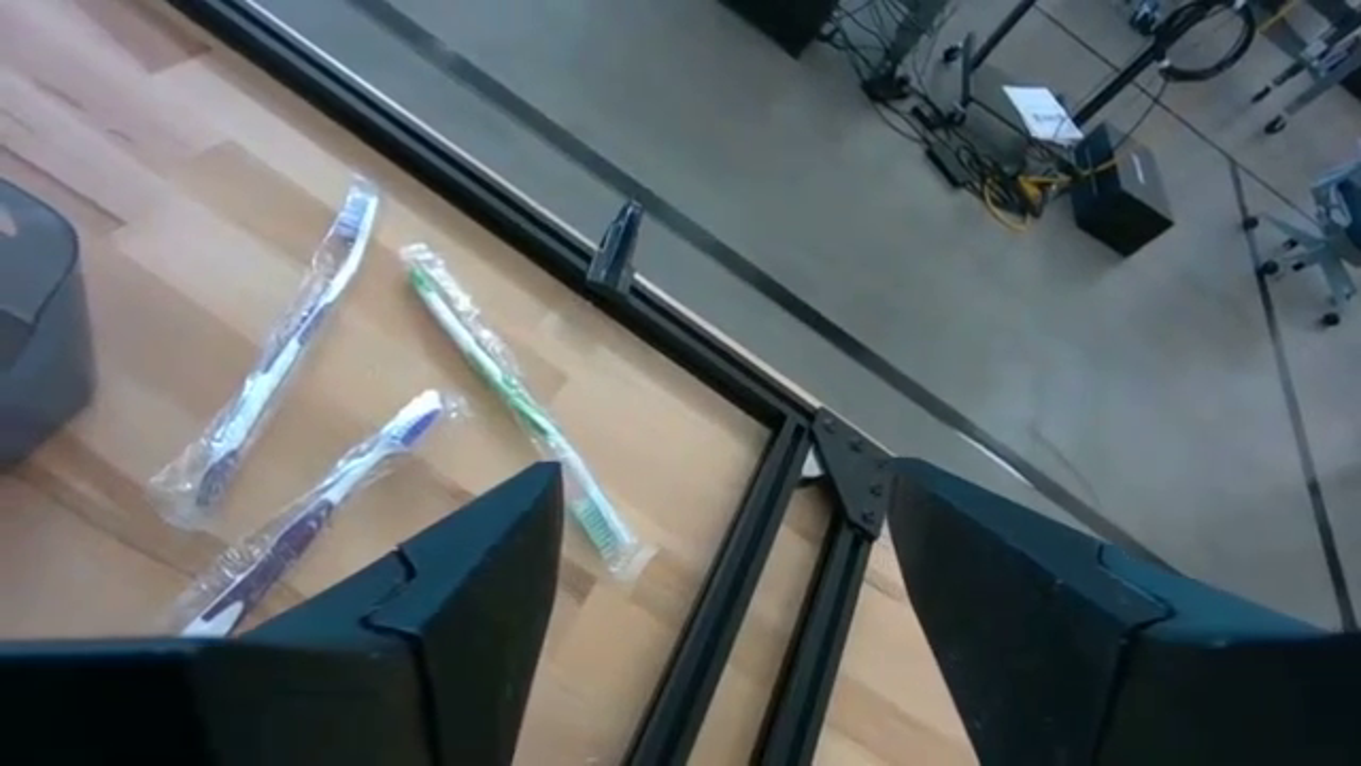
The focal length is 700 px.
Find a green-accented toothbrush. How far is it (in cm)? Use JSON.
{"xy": [626, 554], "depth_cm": 33.6}
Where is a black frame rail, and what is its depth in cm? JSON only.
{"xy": [819, 450], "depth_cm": 40.4}
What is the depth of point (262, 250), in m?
0.344
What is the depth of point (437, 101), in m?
1.687
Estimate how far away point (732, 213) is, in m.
1.943
